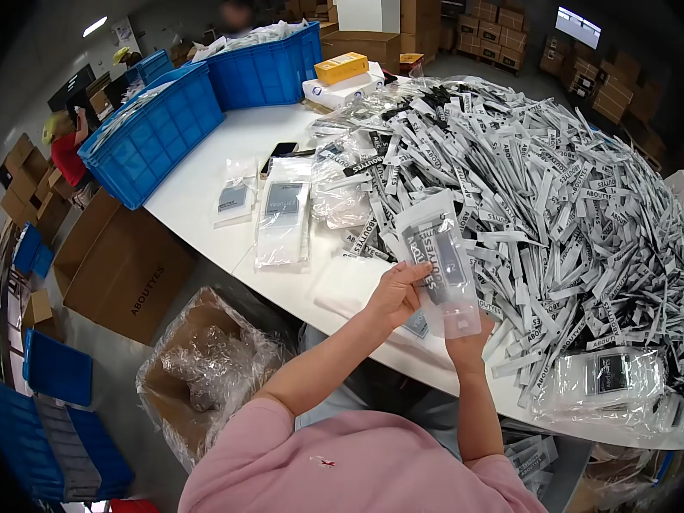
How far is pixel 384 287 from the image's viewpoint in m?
0.35

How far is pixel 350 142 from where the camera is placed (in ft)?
2.00

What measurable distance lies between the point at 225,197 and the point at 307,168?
257 mm

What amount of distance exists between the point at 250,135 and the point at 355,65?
0.50m

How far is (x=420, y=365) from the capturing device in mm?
461

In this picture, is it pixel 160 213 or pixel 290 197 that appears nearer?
pixel 290 197

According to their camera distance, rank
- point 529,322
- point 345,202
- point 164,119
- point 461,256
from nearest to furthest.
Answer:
1. point 461,256
2. point 529,322
3. point 345,202
4. point 164,119

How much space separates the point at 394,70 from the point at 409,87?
5.511ft

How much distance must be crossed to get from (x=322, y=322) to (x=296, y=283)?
0.11 meters

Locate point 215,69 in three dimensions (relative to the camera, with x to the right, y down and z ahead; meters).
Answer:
(-0.616, -0.884, 0.901)

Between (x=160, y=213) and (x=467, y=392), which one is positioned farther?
(x=160, y=213)

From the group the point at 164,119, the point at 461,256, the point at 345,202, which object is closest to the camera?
the point at 461,256

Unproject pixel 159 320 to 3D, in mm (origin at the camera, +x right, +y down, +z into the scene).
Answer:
(-1121, 393, 1288)

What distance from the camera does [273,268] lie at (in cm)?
58.6

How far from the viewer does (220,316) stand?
878 mm

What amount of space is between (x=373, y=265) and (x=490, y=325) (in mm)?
273

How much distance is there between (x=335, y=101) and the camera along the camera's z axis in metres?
0.87

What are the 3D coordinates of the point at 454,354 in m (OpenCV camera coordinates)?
(0.162, 0.142, 0.335)

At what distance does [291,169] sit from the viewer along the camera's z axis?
687 mm

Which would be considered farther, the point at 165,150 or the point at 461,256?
the point at 165,150

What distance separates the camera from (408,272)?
361 millimetres

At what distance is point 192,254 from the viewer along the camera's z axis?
1.33 metres

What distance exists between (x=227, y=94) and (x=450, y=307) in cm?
127.4
